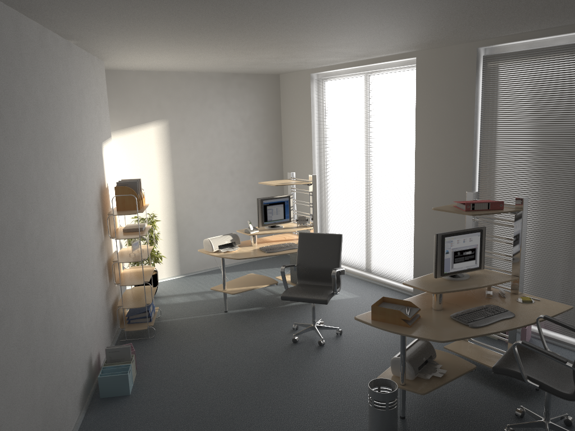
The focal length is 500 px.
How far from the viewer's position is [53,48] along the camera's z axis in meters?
3.84

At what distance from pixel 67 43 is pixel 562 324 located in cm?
449

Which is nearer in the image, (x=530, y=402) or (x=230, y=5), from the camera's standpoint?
(x=230, y=5)

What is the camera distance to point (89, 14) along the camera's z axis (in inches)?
131

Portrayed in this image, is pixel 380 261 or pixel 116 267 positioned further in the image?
pixel 380 261

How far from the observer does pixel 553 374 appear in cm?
334

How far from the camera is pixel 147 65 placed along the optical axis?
20.3 ft

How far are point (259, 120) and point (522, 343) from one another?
5.62m

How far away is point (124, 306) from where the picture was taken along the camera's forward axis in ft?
17.3

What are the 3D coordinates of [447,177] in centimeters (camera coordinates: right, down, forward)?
(183, -43, 568)

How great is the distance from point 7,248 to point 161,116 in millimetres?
4510

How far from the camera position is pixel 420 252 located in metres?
6.16

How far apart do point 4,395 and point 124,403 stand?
161 centimetres

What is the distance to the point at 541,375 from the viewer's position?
3.32 metres

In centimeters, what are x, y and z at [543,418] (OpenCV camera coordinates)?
(180, 143, 349)

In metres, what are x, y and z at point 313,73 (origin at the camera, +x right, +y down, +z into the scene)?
(0.39, -2.10, 7.35)

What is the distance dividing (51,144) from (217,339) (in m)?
2.64

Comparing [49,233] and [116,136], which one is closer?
[49,233]

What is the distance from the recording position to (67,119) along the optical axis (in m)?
4.10

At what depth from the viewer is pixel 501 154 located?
518 cm

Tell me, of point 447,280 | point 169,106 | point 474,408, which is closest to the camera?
point 474,408

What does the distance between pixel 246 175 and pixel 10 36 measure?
198 inches

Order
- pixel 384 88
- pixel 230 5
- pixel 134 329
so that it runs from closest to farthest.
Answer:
pixel 230 5 → pixel 134 329 → pixel 384 88
